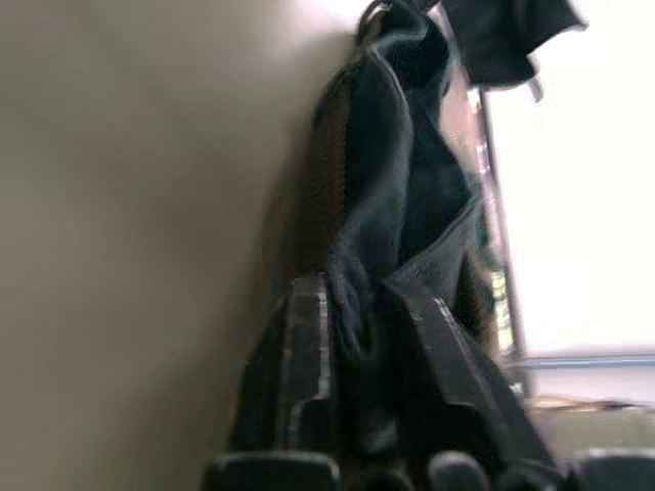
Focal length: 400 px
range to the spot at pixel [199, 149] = 13.2 centimetres
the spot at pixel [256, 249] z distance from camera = 14.5 centimetres
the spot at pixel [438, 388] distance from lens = 6.1 centimetres
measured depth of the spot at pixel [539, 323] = 88.6 centimetres
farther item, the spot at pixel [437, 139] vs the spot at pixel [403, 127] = The spot at pixel [437, 139]
